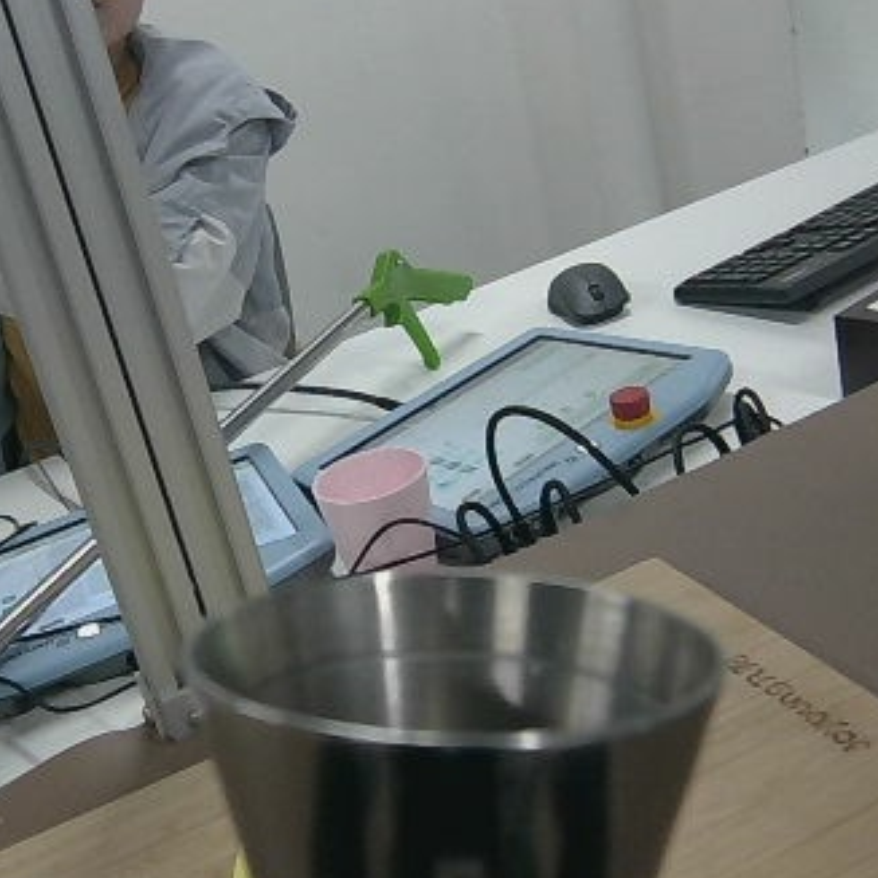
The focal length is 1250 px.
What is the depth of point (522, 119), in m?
2.721
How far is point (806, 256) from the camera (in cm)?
111.8
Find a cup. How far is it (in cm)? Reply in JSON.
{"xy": [455, 758], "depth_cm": 13.8}
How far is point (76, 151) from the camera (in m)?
0.466
